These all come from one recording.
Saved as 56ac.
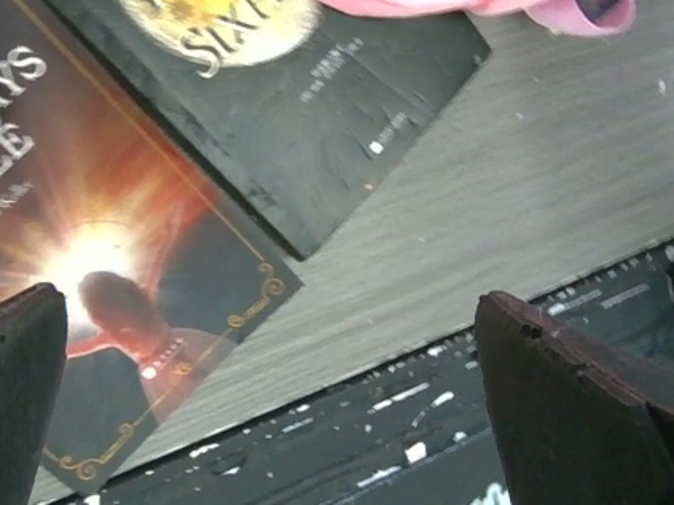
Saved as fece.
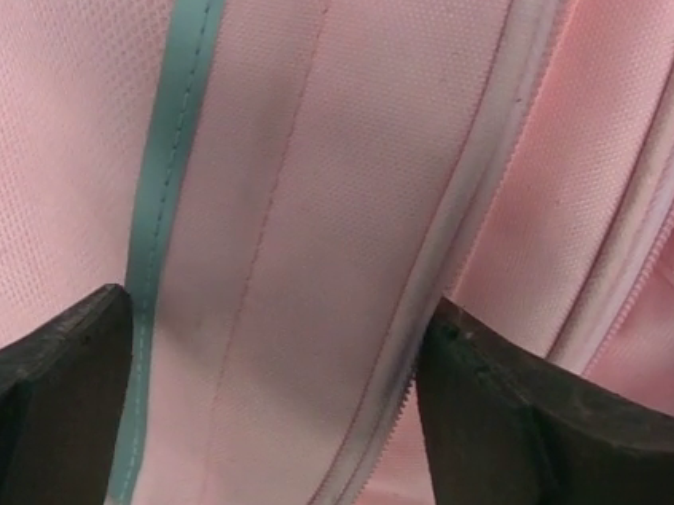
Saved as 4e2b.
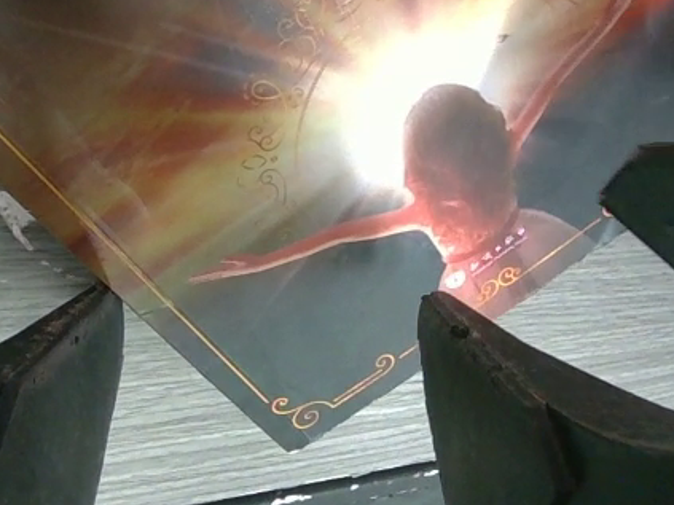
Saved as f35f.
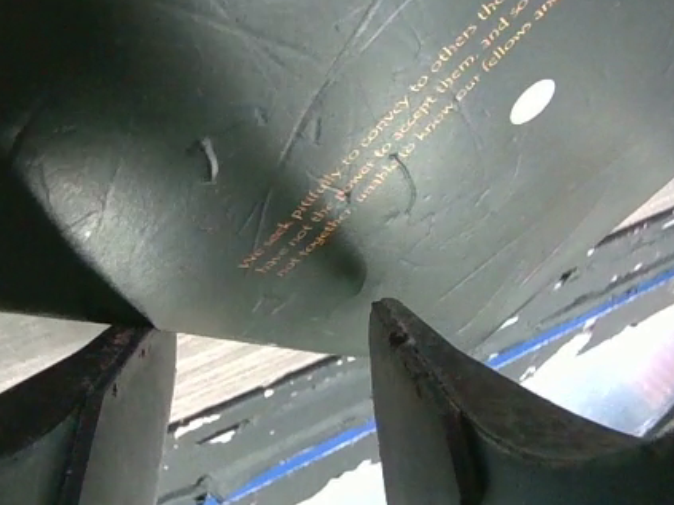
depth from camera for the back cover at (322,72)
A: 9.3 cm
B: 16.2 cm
A
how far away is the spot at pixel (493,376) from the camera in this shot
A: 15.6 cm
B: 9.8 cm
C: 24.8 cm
B
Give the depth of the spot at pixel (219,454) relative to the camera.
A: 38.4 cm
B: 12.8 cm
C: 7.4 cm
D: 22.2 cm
D
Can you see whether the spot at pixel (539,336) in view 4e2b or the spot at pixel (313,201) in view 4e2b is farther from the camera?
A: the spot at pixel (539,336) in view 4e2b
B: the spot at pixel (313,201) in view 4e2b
A
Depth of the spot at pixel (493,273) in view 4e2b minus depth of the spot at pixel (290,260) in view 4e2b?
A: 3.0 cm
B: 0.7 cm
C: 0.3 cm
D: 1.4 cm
A
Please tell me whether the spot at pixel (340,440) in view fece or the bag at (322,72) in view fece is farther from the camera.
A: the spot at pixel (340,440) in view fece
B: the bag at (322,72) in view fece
A
